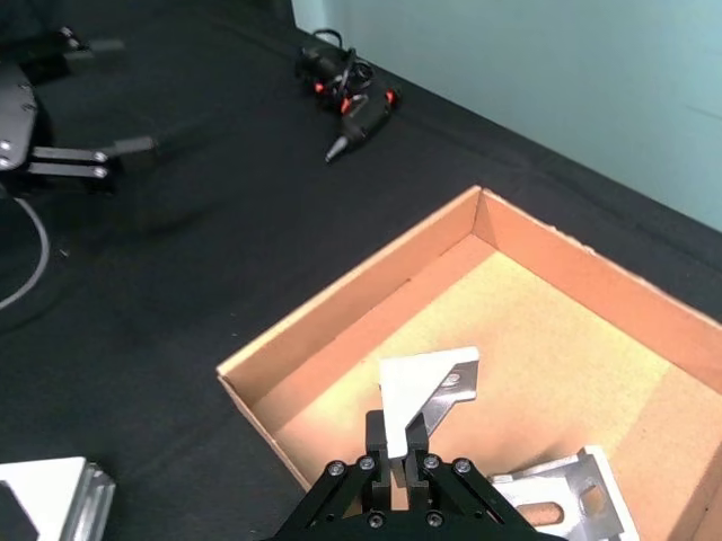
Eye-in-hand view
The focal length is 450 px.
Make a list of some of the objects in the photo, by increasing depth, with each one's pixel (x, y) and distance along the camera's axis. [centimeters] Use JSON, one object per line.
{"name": "silver metal bracket", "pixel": [431, 384], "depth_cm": 13.8}
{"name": "silver metal bracket", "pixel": [583, 488], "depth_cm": 18.9}
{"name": "cardboard box", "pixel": [577, 349], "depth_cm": 26.0}

